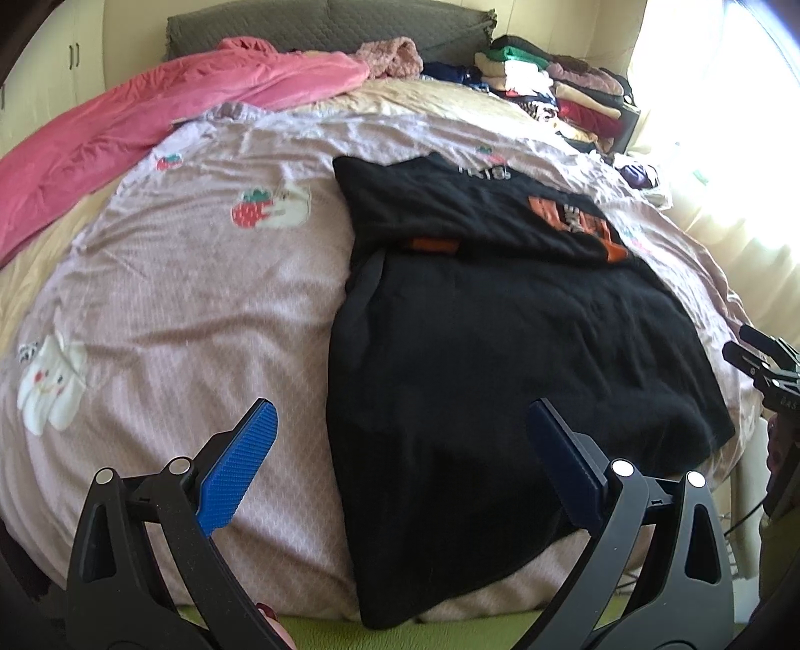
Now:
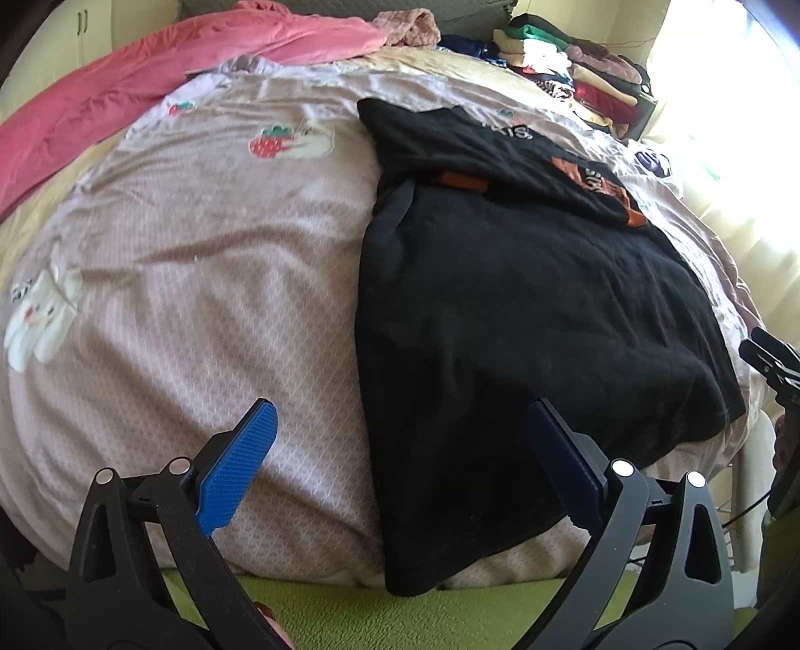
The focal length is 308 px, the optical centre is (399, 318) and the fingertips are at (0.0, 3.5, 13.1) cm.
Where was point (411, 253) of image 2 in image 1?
[377, 335]
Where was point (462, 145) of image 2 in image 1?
[434, 204]
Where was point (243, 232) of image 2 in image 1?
[226, 319]
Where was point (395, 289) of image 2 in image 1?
[362, 376]
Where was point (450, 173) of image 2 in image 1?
[420, 239]
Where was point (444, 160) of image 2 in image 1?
[413, 226]
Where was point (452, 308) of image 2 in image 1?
[417, 389]
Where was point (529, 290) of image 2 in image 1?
[493, 359]
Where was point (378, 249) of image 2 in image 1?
[344, 341]
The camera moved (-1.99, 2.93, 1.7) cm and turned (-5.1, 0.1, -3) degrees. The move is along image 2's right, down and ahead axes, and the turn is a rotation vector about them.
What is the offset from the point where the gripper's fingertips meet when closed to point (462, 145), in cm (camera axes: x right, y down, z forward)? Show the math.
Same point in image 1: (434, 204)
Lens distortion: too large to triangulate
Estimated depth ≈ 24.2 cm
Right of the camera ≈ 5.7 cm
Down from the camera ≈ -15.5 cm
From the fingertips = (right, down, depth) - fingertips = (5.7, -15.5, 24.2) - (0.0, 3.5, 13.1) = (5.7, -19.0, 11.1) cm
Between the fingers? no
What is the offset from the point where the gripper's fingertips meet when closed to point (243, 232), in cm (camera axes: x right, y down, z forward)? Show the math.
Same point in image 1: (226, 319)
Lens distortion: too large to triangulate
Estimated depth ≈ 16.0 cm
Right of the camera ≈ -9.2 cm
Down from the camera ≈ -5.1 cm
From the fingertips = (right, down, depth) - fingertips = (-9.2, -5.1, 16.0) - (0.0, 3.5, 13.1) = (-9.2, -8.6, 2.9) cm
Between the fingers? no
